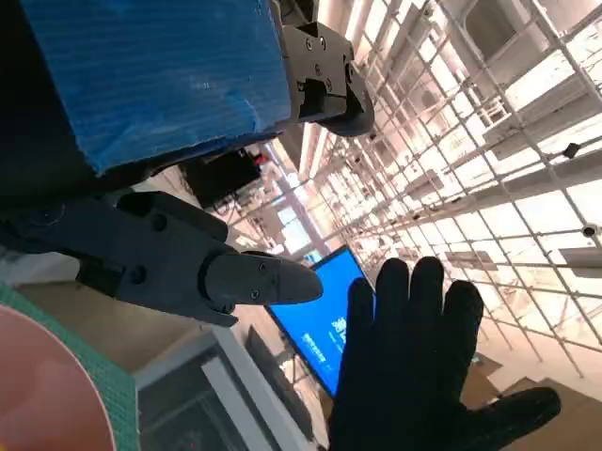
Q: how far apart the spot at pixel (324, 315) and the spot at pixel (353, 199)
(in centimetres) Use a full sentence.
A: A string stretched from the spot at pixel (324, 315) to the spot at pixel (353, 199) would measure 511.8 centimetres.
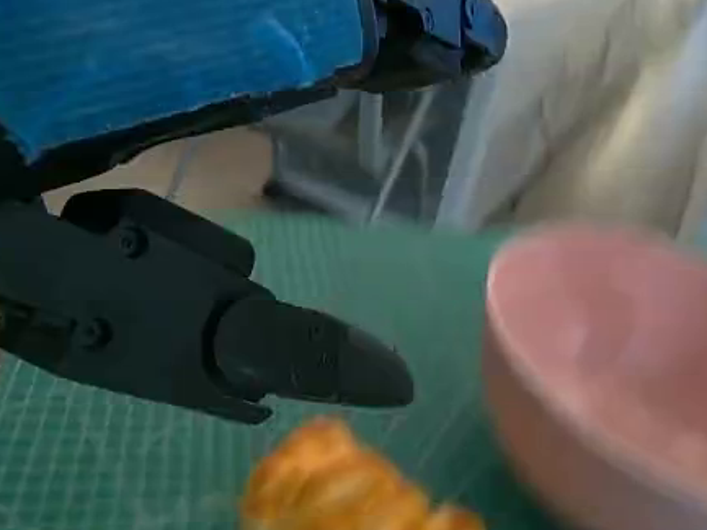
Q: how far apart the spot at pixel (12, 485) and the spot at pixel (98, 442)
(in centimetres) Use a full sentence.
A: A string stretched from the spot at pixel (12, 485) to the spot at pixel (98, 442) would measure 3.8 centimetres.
